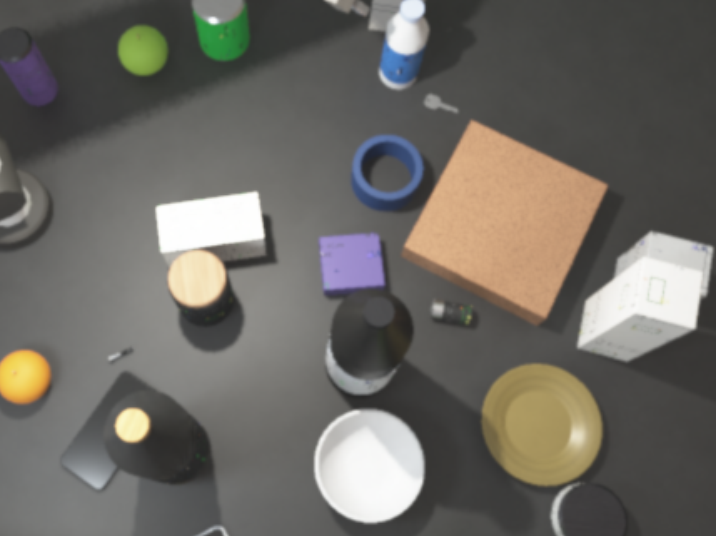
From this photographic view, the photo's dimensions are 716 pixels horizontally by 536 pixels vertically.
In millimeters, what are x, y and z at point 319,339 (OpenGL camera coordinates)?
(-53, -96, -1155)

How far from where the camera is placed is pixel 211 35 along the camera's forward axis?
1194 millimetres

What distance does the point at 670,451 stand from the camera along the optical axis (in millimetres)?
1145

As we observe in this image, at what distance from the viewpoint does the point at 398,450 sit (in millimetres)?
1110

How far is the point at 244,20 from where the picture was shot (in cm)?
119.8

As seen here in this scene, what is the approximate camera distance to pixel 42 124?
47.83 inches

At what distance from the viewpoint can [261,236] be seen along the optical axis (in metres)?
1.11

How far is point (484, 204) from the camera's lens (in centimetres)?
117.5

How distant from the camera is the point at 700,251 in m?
1.09

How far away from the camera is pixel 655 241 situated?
109.5cm

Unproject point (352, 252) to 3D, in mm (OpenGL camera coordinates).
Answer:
(-8, 21, -1160)
